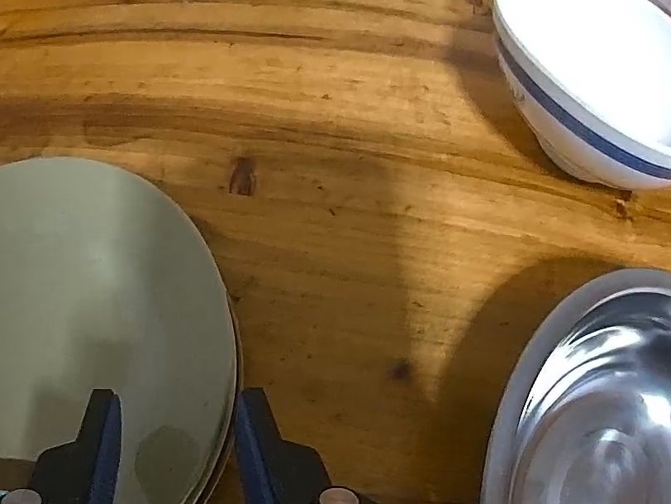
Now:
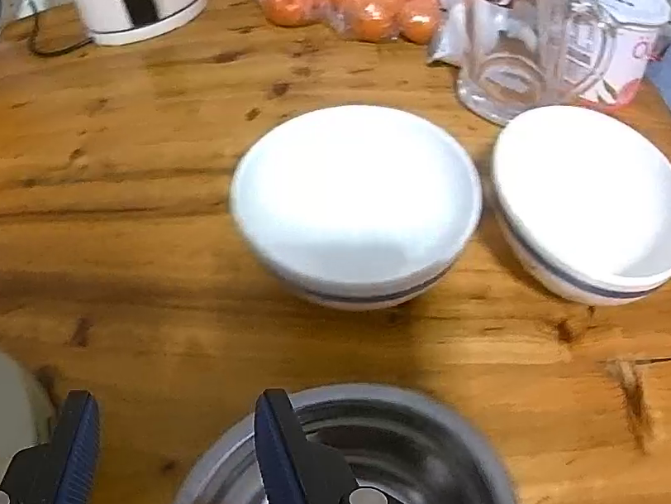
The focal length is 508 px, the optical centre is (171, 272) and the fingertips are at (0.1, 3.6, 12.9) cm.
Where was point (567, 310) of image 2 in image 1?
out of view
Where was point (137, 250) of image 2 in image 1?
[302, 81]
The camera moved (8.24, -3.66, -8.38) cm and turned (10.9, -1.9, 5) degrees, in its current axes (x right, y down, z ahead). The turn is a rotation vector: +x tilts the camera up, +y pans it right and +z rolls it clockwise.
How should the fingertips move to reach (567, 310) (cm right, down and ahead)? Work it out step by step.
Same point in image 1: out of view, so can't triangulate
Depth by eye ≈ 19.9 cm
Right of the camera ≈ 20.0 cm
Down from the camera ≈ 1.9 cm
Offset = (right, down, depth) - fingertips = (20.0, 1.9, 19.9) - (0.1, 3.6, 12.9) = (19.9, -1.7, 7.0) cm
Between the fingers? no
